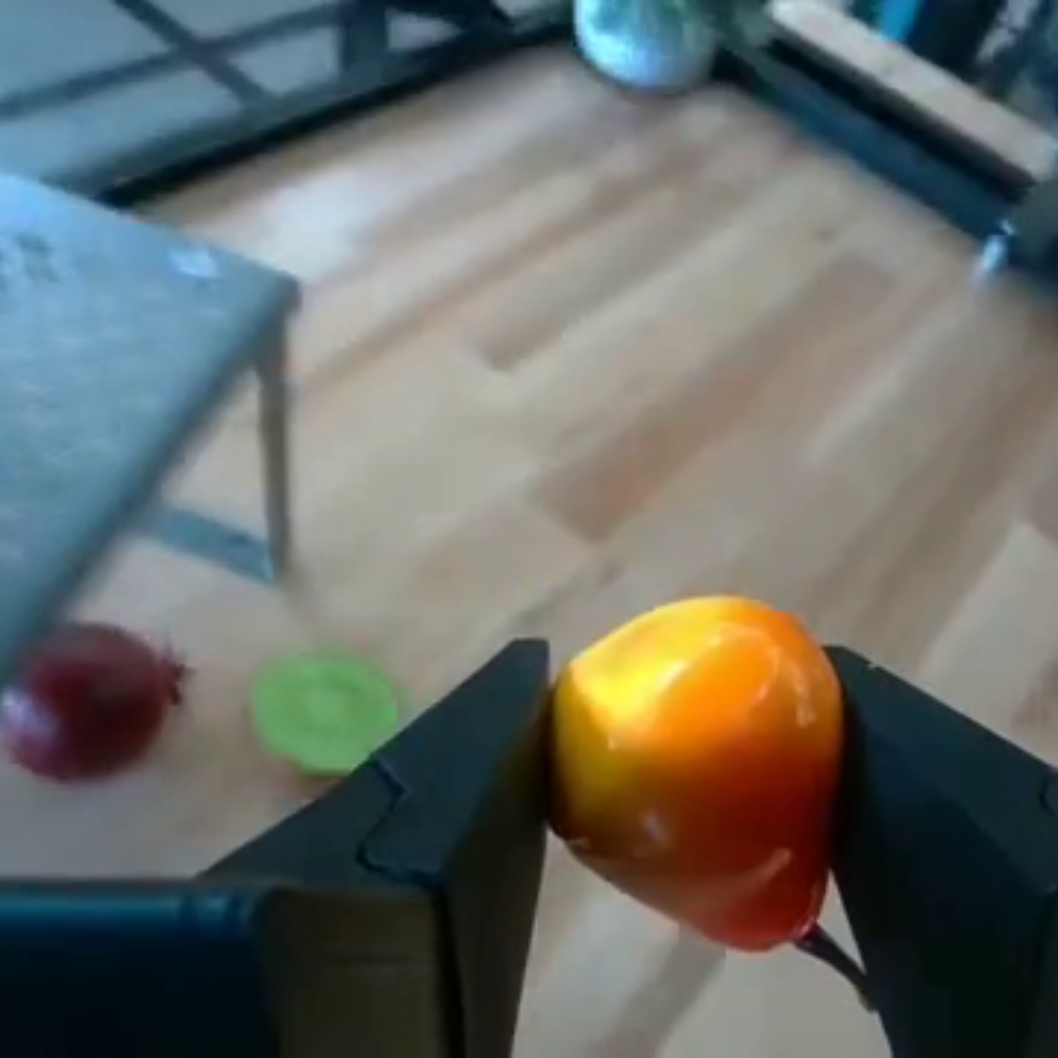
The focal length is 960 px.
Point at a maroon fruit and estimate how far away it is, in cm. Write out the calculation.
Pixel: (86, 706)
Opposite edges: (42, 777), (131, 635)
Size in pixels = sqrt((131 - 42)**2 + (777 - 635)**2) = 168 px
Actual size ~ 4.7 cm
Distance from the camera = focal length * actual size / size in pixels = 960 * 4.7 / 168 = 26.9 cm
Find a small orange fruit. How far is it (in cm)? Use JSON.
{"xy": [695, 756], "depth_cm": 8.1}
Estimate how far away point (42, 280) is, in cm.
23.3
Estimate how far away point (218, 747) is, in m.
0.313
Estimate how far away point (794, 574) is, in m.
0.412
